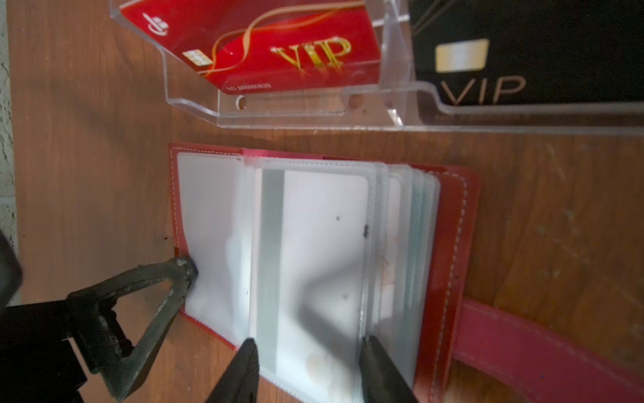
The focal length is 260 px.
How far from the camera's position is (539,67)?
0.221ft

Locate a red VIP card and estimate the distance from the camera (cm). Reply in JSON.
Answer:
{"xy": [274, 47], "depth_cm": 9.5}

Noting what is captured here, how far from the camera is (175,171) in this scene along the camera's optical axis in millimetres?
162

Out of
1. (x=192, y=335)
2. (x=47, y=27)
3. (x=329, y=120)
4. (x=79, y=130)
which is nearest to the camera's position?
(x=329, y=120)

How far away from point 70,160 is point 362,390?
1.035 feet

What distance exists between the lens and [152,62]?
0.17 m

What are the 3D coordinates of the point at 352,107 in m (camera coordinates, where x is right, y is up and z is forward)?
(0.012, 0.037, 0.110)

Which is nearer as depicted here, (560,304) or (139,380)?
(560,304)

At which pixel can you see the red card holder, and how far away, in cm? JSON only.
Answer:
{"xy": [452, 234], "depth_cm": 9.0}

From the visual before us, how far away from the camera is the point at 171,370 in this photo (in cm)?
18.3

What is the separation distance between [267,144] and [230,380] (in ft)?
0.31

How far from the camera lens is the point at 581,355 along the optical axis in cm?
8.0

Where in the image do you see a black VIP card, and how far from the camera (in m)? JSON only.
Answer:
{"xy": [550, 38], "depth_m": 0.061}

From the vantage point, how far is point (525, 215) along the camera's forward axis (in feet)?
0.28

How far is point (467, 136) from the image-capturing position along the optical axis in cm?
9.2

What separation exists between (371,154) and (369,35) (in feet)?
0.13

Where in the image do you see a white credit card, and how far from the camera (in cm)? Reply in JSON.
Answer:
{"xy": [322, 234], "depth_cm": 9.8}

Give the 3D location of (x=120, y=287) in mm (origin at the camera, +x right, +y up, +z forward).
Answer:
(-121, -48, 152)

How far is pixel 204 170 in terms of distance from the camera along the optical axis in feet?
0.47

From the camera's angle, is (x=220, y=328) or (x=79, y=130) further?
(x=79, y=130)

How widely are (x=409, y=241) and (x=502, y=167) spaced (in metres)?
0.04
